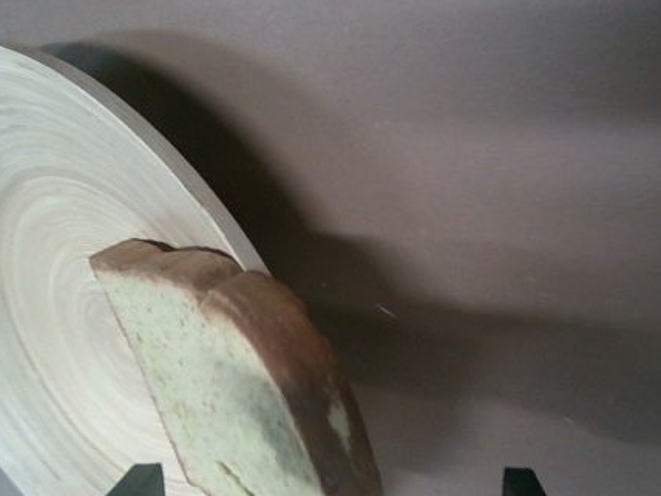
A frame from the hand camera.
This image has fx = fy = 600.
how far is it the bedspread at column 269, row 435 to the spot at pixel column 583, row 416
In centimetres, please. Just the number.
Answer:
not visible
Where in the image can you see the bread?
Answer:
column 254, row 405
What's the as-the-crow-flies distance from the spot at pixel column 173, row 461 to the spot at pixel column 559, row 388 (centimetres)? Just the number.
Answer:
21.3
